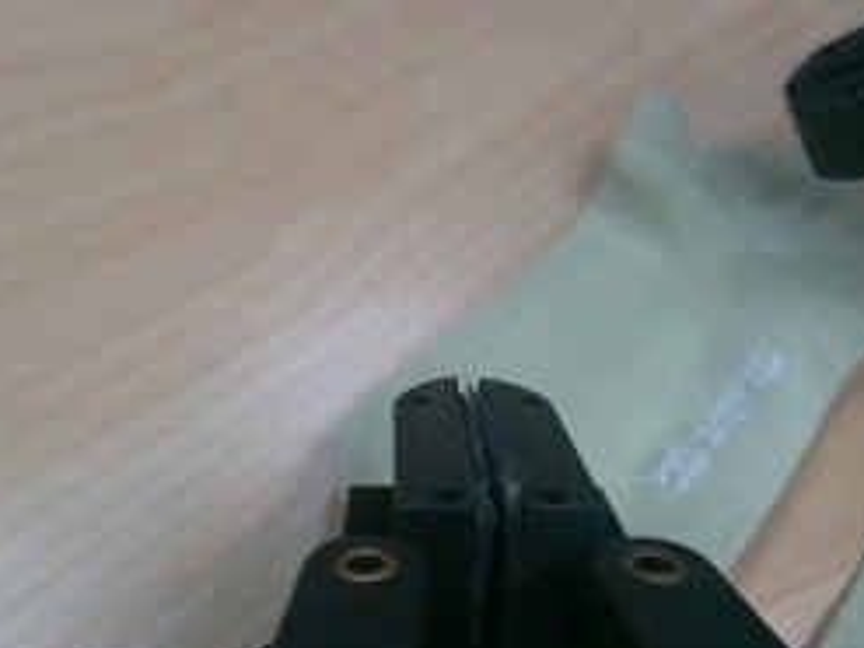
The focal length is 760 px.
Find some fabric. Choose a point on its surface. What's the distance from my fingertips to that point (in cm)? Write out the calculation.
Where the fingertips would meet: at (460, 471), depth ≈ 11.4 cm
Fabric: at (732, 278), depth ≈ 19.7 cm
Forward = object depth - fingertip depth = 19.7 - 11.4 = 8.3 cm
Right of the fingertips ≈ 7.8 cm
Down from the fingertips ≈ -4.5 cm
Straight-line distance = sqrt(forward^2 + right^2 + down^2) = sqrt(8.3^2 + 7.8^2 + (-4.5)^2) = 12.2 cm
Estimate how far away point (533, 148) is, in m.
0.21
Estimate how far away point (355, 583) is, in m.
0.07
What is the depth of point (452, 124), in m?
0.22
